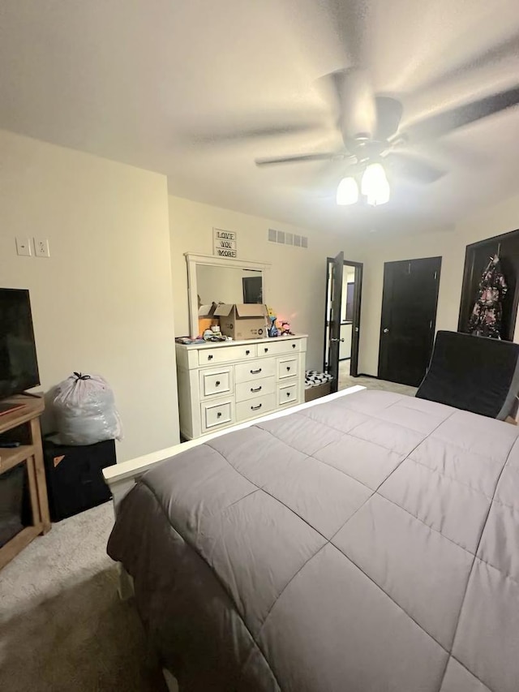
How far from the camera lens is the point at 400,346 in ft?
14.7

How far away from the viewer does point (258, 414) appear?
3.04 metres

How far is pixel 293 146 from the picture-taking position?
5.75ft

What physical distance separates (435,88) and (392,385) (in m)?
3.83

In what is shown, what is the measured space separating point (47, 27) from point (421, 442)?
7.26 feet

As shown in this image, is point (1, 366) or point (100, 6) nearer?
point (100, 6)

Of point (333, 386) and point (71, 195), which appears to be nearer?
point (71, 195)

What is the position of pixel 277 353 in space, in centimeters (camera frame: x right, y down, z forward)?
(20, 8, 315)

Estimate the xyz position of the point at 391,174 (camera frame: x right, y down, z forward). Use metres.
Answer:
(0.93, -1.21, 2.02)

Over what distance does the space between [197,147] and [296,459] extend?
1.89 metres

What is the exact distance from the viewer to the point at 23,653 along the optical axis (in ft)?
3.68

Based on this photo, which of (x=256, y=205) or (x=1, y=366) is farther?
(x=256, y=205)

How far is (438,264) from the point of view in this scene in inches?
156

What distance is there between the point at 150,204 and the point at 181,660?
2.45 meters

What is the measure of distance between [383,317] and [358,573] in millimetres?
4408

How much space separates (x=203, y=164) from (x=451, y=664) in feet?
8.13

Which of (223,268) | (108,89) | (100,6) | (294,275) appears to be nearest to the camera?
(100,6)

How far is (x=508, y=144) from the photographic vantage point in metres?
1.78

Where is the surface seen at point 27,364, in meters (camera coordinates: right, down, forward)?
(-1.36, 0.11, 1.67)

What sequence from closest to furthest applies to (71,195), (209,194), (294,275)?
(71,195)
(209,194)
(294,275)

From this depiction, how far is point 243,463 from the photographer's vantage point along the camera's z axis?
3.70ft

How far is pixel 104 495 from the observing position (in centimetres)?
195

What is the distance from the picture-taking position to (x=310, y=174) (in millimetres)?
2111
